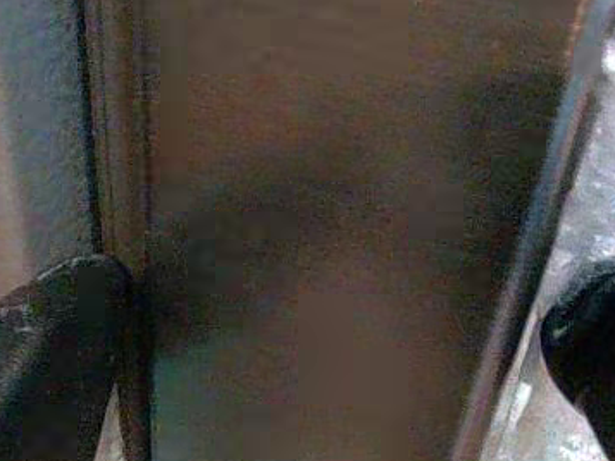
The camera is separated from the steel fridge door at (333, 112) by 7.9 cm.
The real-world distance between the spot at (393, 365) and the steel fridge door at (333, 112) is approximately 3.6 cm.
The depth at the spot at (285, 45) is 7.7 cm.
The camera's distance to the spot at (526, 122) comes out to 7.5 cm.
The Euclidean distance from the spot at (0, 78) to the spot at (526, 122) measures 5.8 cm.
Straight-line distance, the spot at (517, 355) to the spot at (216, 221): 4.5 cm.
